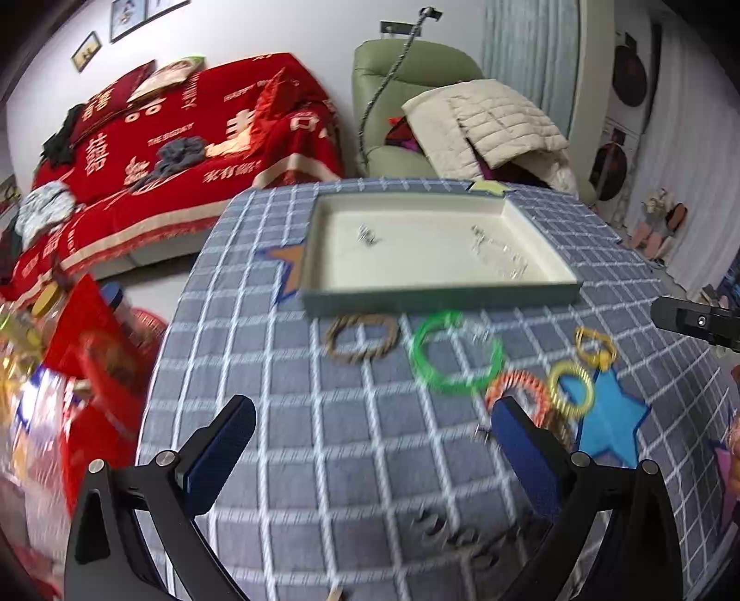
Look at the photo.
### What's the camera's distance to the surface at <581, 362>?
About 21.8 cm

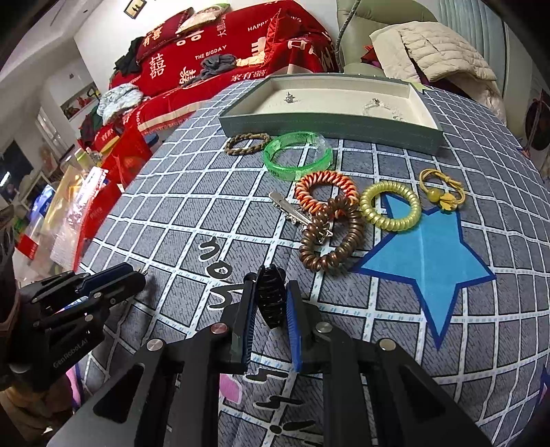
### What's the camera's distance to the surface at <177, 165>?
About 27.4 cm

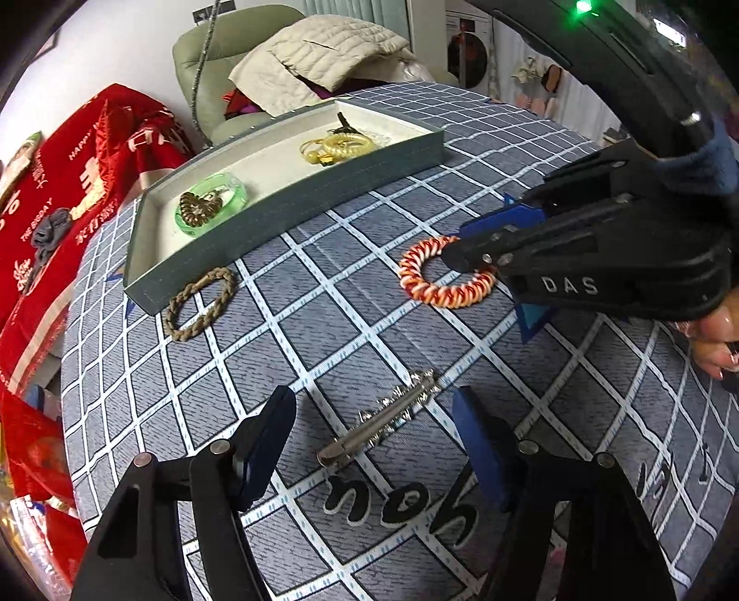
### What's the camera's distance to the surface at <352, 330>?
About 14.9 cm

